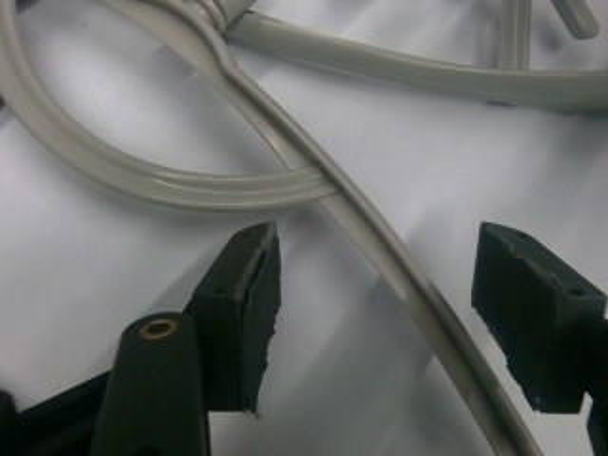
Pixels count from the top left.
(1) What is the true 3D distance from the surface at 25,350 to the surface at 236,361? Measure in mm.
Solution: 66
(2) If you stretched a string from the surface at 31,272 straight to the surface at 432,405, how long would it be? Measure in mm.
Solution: 110
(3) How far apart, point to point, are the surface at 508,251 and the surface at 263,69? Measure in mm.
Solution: 102
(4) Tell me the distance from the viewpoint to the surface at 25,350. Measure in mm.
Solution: 105
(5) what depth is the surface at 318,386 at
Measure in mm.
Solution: 107
